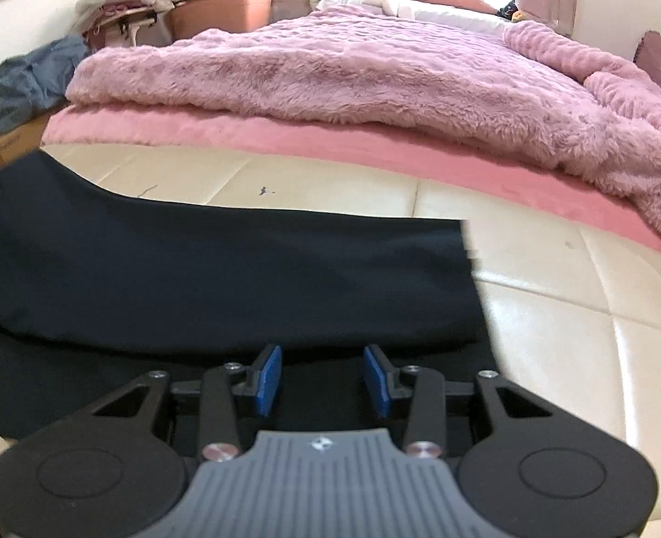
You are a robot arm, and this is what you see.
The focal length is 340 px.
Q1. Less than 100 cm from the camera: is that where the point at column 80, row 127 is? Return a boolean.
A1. true

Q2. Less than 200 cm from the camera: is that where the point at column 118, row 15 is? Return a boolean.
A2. true

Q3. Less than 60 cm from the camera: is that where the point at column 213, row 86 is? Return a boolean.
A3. true

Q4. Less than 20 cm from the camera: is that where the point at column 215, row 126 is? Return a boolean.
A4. false

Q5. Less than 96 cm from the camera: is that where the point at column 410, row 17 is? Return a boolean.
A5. false

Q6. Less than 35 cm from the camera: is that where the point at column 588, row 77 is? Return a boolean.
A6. false

